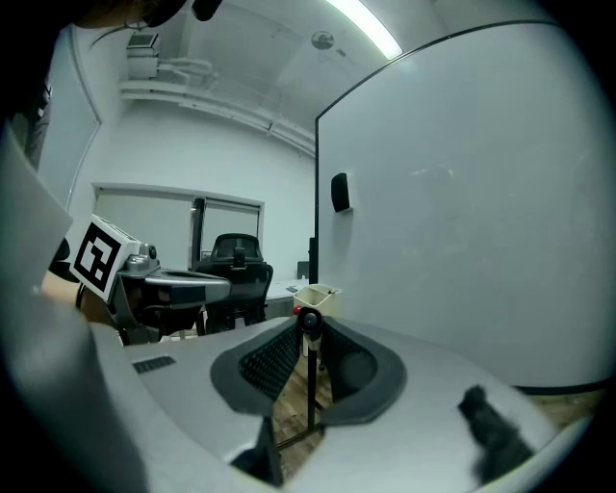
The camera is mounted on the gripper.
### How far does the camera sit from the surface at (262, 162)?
185.0 cm.

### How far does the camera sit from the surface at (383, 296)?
30.9 cm.

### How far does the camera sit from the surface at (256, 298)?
103.7 cm.

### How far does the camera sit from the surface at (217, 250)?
83.6 cm.

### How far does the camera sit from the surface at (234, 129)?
155.8 cm.

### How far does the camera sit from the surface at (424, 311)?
23.2 cm.

